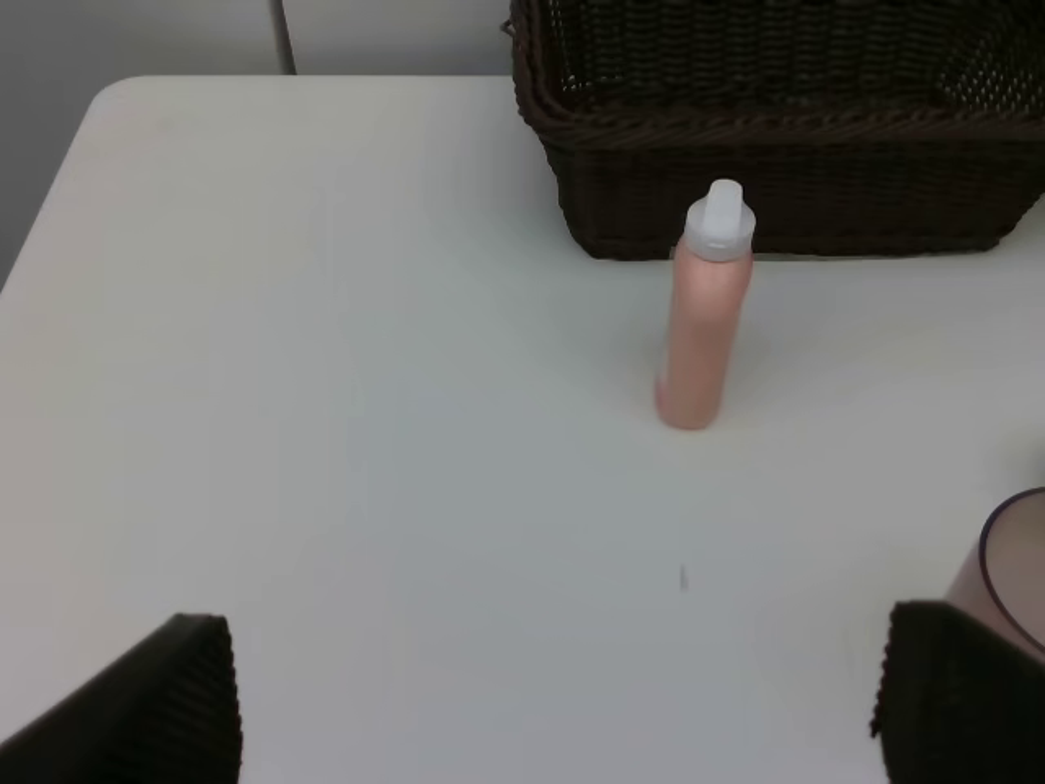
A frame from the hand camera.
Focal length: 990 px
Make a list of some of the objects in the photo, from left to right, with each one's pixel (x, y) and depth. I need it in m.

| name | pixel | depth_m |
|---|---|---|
| pink bottle | [712, 262] | 0.395 |
| dark brown wicker basket | [846, 126] | 0.458 |
| pink cup | [1001, 582] | 0.324 |

